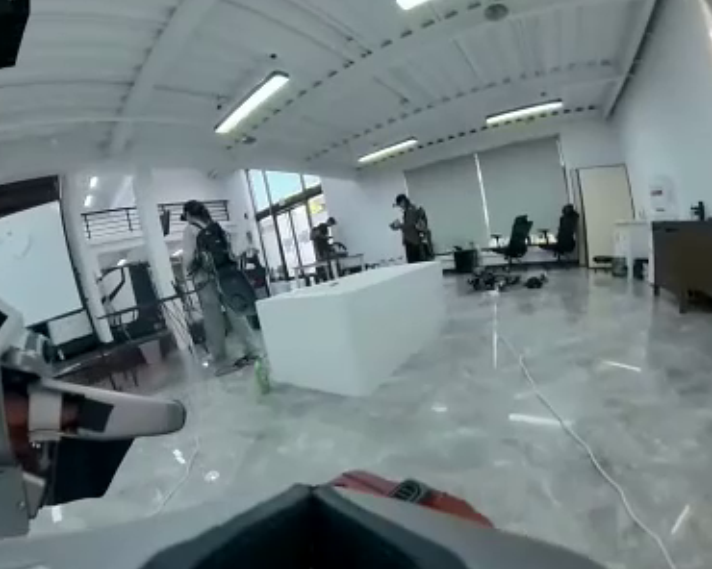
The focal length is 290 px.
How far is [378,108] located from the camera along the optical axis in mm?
4355

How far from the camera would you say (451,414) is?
1.16 metres

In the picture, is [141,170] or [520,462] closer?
[520,462]

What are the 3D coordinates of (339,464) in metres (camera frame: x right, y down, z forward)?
(-0.047, 0.658, 0.930)

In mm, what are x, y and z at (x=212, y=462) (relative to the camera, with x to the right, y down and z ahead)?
(-610, 754, 989)

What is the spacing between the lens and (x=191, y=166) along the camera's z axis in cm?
385.7

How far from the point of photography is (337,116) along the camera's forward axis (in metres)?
4.33

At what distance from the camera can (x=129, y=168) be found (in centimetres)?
319.2

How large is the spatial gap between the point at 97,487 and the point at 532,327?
8.397ft

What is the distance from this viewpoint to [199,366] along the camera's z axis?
247.7cm

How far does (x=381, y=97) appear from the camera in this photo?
4021 mm

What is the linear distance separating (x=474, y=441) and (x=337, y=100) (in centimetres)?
436.9

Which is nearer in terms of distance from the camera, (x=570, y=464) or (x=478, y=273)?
(x=570, y=464)

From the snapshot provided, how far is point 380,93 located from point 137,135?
3.27 m

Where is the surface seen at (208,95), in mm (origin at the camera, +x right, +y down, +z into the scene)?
(-1584, -2248, 2862)

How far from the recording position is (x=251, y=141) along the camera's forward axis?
3632 mm

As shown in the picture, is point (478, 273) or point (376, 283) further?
point (478, 273)

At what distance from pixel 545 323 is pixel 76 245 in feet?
16.52

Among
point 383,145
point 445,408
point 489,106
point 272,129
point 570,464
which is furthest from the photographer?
point 383,145

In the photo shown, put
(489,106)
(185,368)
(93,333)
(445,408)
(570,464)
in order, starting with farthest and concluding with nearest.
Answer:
(489,106) → (93,333) → (185,368) → (445,408) → (570,464)

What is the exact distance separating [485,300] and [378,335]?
2.21 metres

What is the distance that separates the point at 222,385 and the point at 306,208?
486.3 cm

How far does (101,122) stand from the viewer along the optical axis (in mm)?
2463
